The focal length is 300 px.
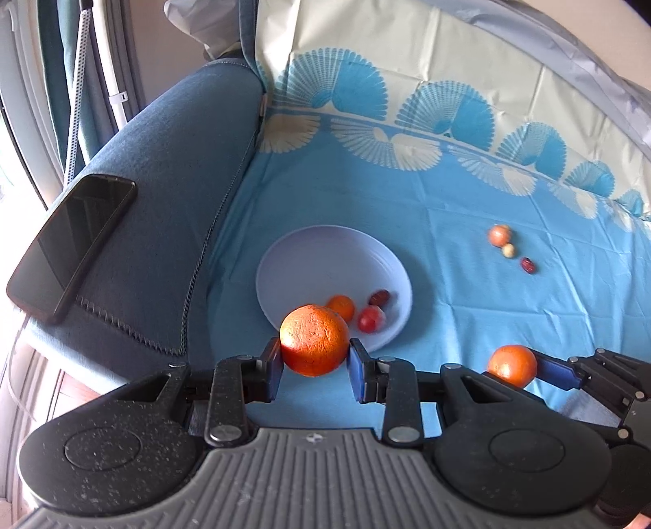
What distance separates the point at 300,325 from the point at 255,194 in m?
0.405

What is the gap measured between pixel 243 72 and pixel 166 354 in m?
0.587

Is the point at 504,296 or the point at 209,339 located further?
the point at 504,296

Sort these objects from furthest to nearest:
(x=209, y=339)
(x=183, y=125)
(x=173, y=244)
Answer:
(x=183, y=125) → (x=209, y=339) → (x=173, y=244)

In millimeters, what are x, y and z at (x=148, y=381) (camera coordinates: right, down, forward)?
(-53, 35, 80)

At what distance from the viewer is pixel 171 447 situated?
0.169 feet

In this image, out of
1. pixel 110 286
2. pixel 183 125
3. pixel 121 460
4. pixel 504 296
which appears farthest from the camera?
pixel 504 296

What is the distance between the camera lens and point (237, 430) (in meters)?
0.061

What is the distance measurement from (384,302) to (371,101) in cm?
49.1

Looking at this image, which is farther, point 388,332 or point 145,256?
point 388,332

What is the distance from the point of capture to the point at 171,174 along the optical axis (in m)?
0.308

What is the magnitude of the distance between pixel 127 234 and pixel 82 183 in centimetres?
9.1

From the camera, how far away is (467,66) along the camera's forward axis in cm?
52.7

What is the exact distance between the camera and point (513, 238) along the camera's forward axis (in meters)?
0.504

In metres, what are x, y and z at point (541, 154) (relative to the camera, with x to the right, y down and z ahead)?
(0.639, -0.334, 0.641)

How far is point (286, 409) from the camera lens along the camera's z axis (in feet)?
0.986

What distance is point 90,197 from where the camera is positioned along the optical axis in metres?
0.229

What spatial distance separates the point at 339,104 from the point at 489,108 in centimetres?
38.2

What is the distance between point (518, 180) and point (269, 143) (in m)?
0.625

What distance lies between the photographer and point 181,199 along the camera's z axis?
316mm

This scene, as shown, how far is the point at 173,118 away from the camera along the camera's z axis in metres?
0.357

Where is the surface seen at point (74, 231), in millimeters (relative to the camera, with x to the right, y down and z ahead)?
(-218, -36, 205)

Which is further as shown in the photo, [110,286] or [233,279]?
[233,279]
